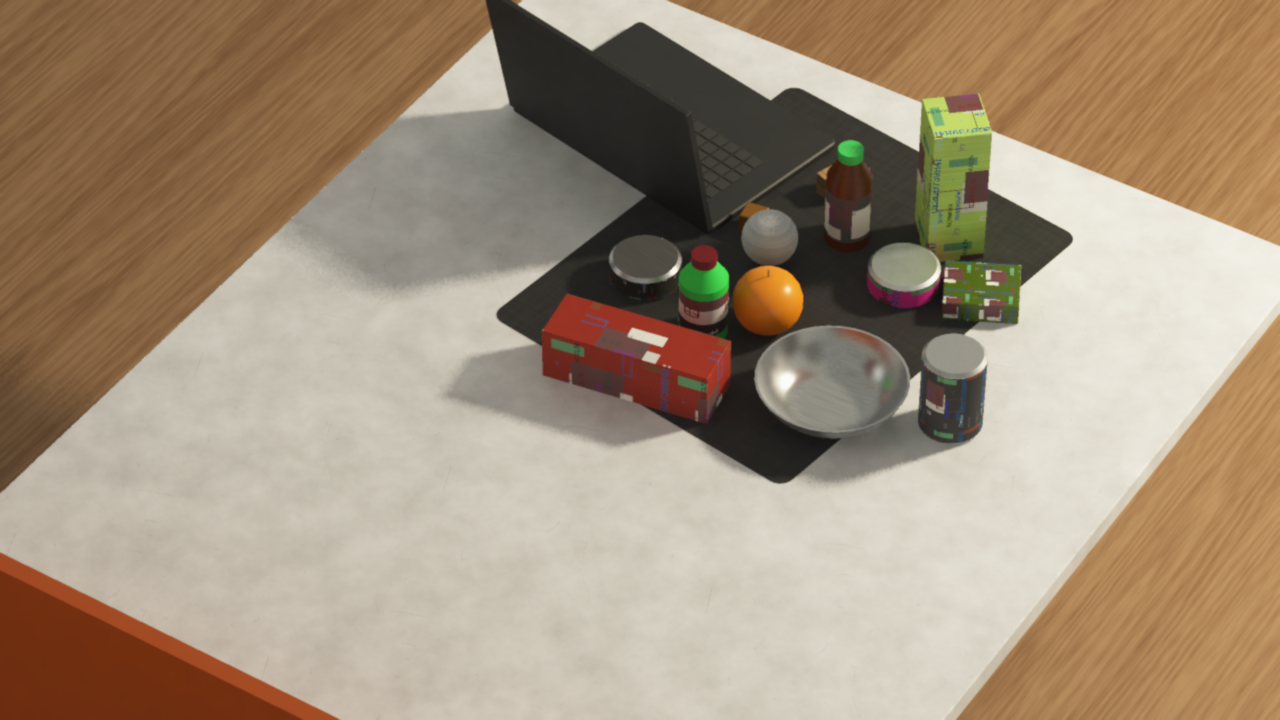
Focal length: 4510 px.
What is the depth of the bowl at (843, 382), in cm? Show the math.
True size: about 17.6 cm
Opposite edges: (755, 382), (909, 382)
Apparent size = 909 - 755 = 154 px
Distance = focal length * true size / apparent size = 4510 * 17.6 / 154 = 515.4 cm
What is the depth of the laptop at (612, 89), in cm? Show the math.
True size: about 40.2 cm
Opposite edges: (489, 14), (775, 189)
Apparent size = sqrt((775 - 489)^2 + (189 - 14)^2) = 335 px
Distance = focal length * true size / apparent size = 4510 * 40.2 / 335 = 541.2 cm
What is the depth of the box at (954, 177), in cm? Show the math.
True size: about 8.6 cm
Opposite edges: (917, 175), (988, 179)
Apparent size = sqrt((988 - 917)^2 + (179 - 175)^2) = 71 px
Distance = focal length * true size / apparent size = 4510 * 8.6 / 71 = 546.3 cm
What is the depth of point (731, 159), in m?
5.46
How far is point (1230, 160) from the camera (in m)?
6.50
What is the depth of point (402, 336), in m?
5.25
